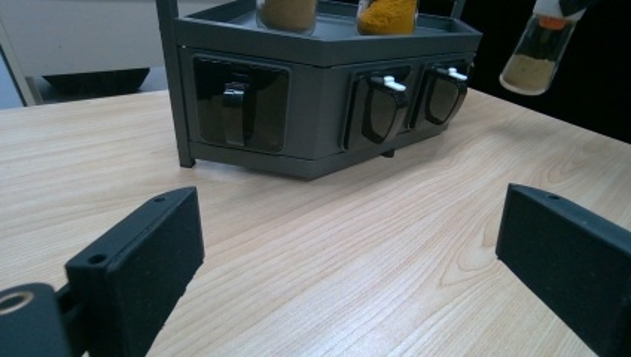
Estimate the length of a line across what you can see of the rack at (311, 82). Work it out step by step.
True size ≈ 35.8 cm
Edge pixels: (170, 89), (466, 89)
Size in pixels = 466 - 170 = 296 px
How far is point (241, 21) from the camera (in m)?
0.42
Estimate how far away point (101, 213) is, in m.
0.30
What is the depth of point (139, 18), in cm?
143.5
